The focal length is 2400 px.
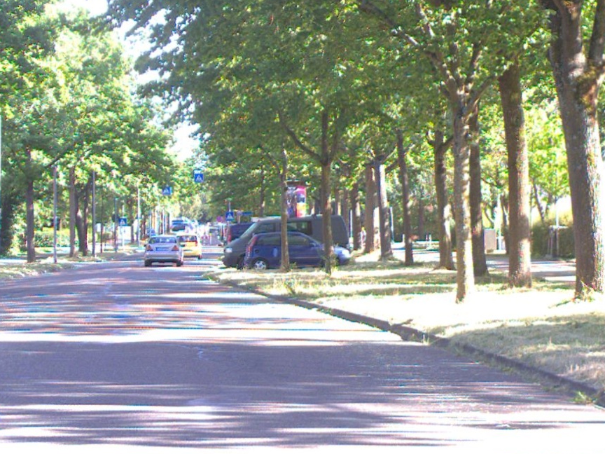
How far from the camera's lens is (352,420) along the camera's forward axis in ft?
61.7

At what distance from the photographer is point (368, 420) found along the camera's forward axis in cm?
1878

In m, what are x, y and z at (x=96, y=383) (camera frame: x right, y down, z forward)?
(-2.00, 1.50, 23.16)

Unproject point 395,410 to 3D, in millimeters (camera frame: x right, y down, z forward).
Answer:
(775, 1520, 19949)

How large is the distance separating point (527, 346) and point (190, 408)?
353 inches

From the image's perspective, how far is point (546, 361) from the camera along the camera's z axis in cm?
2608

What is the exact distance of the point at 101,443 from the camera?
54.9 ft

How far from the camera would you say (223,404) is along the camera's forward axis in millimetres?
20376

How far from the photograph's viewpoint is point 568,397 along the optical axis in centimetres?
2153

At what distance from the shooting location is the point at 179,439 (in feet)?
56.4

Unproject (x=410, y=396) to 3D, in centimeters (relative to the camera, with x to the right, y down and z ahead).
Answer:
(96, 150, 2130)

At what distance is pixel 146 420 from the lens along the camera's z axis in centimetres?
1874

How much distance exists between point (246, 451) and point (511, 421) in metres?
3.29

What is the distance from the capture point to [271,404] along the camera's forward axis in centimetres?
2038
